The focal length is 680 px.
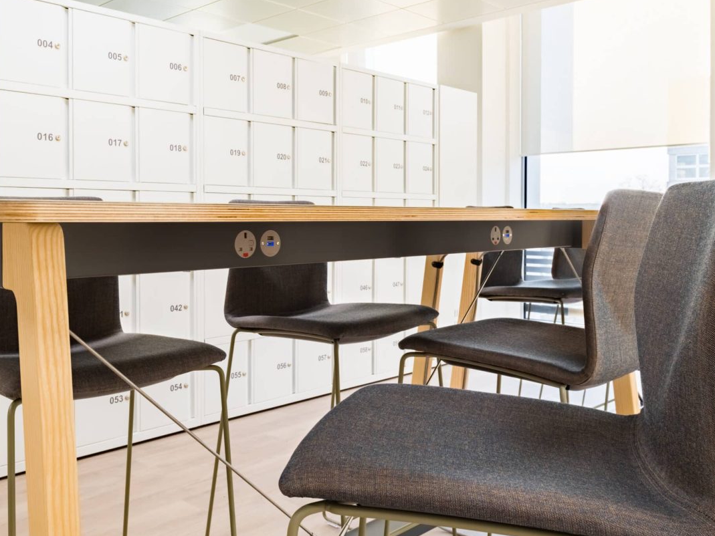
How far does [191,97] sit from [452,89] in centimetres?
185

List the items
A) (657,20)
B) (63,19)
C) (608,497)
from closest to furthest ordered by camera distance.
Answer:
(608,497), (63,19), (657,20)

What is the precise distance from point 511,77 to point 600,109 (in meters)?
0.73

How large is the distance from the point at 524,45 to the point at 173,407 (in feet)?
13.2

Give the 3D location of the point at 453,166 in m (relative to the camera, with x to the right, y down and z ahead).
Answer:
(0.56, -0.60, 4.15)

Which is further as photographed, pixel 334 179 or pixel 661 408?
pixel 334 179

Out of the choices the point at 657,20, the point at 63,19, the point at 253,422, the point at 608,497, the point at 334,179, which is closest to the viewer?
the point at 608,497

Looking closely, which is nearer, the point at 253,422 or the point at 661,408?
the point at 661,408

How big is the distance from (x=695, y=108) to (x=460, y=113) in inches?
61.9

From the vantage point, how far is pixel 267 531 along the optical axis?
1844mm

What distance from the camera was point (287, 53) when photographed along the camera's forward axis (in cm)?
314

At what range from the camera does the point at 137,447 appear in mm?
2525

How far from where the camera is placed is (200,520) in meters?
1.90

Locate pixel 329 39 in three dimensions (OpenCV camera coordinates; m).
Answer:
(-0.24, -1.90, 5.75)

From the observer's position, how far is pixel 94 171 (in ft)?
8.02

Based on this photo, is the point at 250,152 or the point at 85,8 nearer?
the point at 85,8

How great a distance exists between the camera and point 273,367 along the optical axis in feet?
10.1

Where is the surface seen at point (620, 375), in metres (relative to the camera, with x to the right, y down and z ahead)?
(0.45, 0.19, 1.21)

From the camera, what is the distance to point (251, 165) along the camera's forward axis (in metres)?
3.00

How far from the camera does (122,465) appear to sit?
7.64 feet

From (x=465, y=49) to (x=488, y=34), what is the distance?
19 cm

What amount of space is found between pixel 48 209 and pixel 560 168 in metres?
4.97

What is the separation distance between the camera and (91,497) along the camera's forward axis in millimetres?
2032
